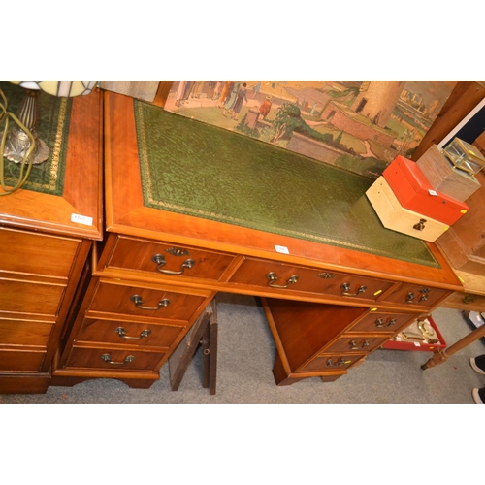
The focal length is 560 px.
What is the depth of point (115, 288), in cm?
157.3
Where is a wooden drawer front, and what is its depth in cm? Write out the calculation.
Position in the image: (307, 279)
Opposite edges: (236, 272), (387, 289)
Size in pixels = sqrt((387 - 236)**2 + (289 - 272)**2) = 152 px
Actual size ~ 47.6 cm
Distance from the camera = focal length * actual size / size in pixels = 560 * 47.6 / 152 = 175.4 cm
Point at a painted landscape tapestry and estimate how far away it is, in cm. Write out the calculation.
Position in the image: (319, 115)
Opposite edges: (168, 104), (430, 124)
Size in pixels = sqrt((430 - 168)**2 + (124 - 104)**2) = 263 px
Actual size ~ 94.4 cm
Distance from the camera = focal length * actual size / size in pixels = 560 * 94.4 / 263 = 201.0 cm
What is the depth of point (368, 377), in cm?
251.0
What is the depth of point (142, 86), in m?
1.775
